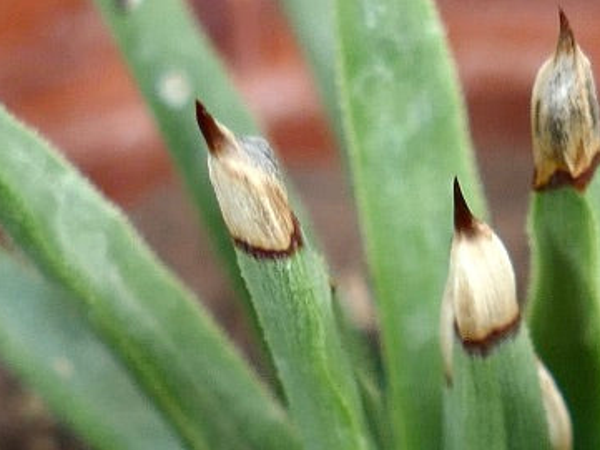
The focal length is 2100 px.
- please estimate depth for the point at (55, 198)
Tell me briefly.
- The camera is 19.5 cm from the point at (55, 198).
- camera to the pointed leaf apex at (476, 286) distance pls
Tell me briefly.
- Around 16.5 cm.
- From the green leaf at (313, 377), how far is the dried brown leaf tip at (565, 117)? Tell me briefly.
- 3.0 cm or so.
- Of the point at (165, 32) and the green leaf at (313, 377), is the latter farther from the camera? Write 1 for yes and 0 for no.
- 0
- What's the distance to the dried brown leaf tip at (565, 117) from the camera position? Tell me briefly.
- Estimated at 17.1 cm.
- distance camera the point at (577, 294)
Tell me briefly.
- It's 18.8 cm away.
